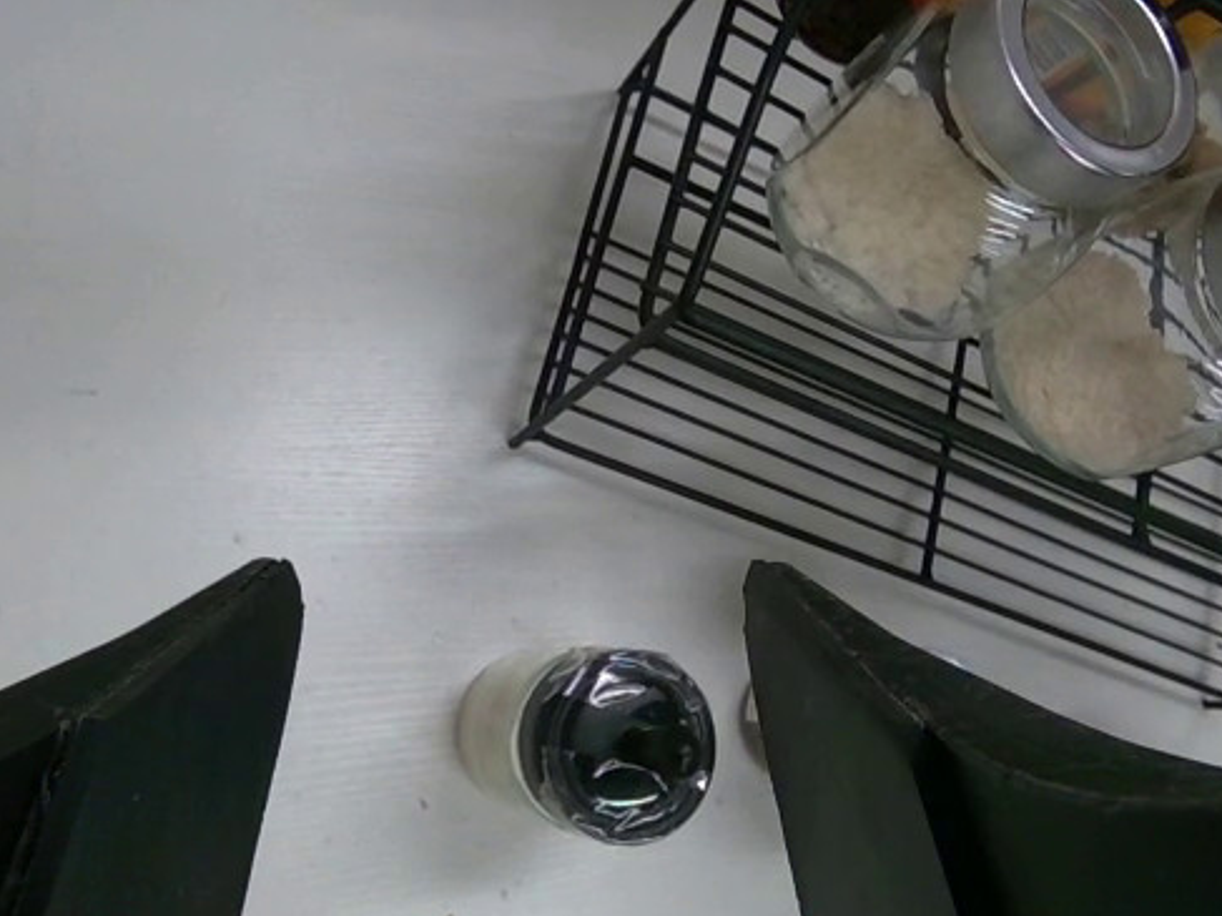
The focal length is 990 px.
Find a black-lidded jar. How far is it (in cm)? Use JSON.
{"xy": [590, 739], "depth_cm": 30.6}
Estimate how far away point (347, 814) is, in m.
0.385
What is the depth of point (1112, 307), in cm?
29.7
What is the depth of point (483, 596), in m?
0.420
